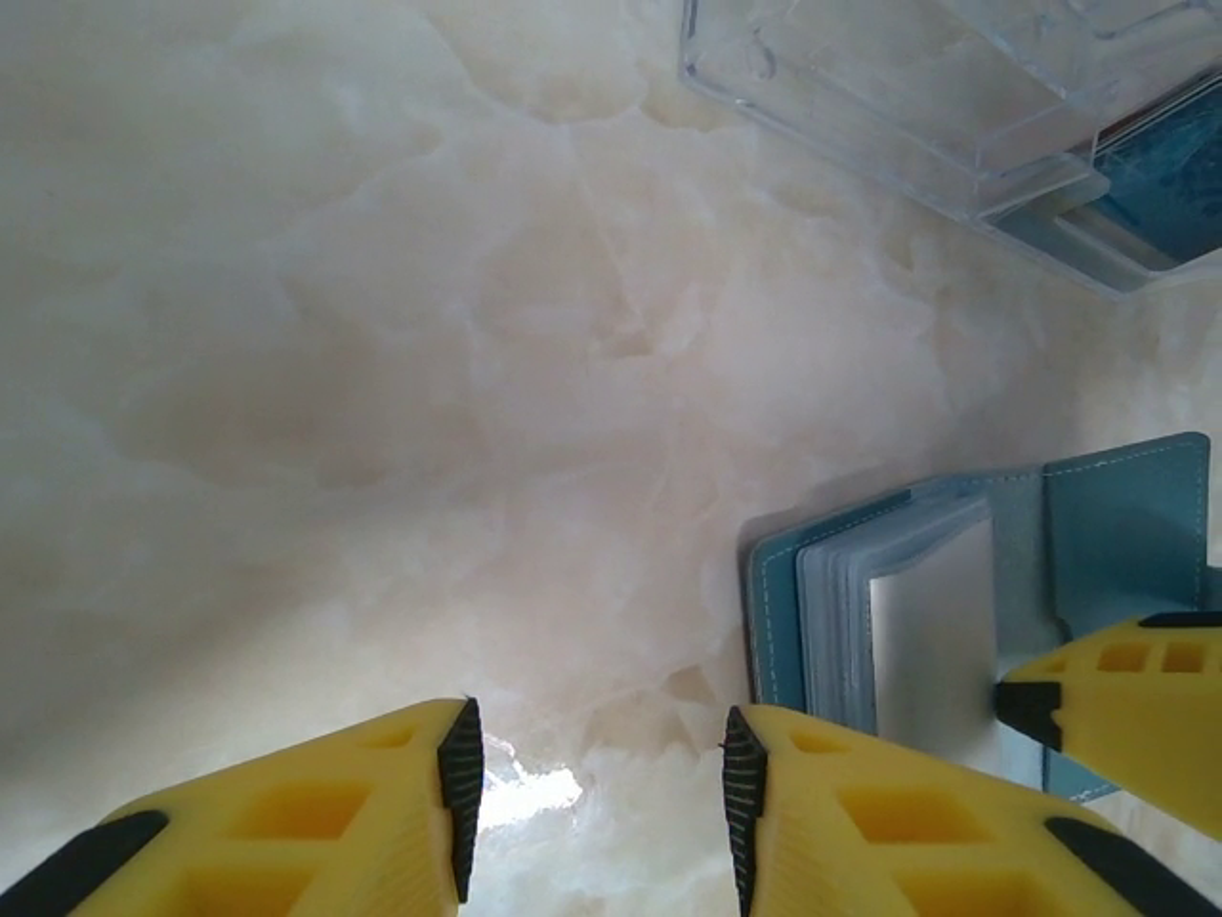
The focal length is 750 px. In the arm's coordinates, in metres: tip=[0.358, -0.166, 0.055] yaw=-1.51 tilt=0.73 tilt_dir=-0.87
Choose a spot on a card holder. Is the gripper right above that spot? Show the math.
Card holder: pixel (1096, 533)
Where the gripper would land: (463, 659)
Offset right in the picture ~ 0.186 m
Offset up in the picture ~ 0.010 m
Picture right, in the arm's axes = (cos(yaw), sin(yaw)) = (cos(-1.51), sin(-1.51)) = (0.061, -0.998)
Picture up, in the arm's axes = (-sin(yaw), cos(yaw)) = (0.998, 0.061)
Move = offset right * picture right + offset up * picture up = 0.186 * (0.061, -0.998) + 0.010 * (0.998, 0.061) = (0.021, -0.185) m
New position = tip + move = (0.358, -0.166) + (0.021, -0.185) = (0.379, -0.351) m
Length of the move = sqrt(0.021**2 + (-0.185)**2) = 0.186 m
Lined up (within 0.02 m)? 0.186 >= 0.02, so no
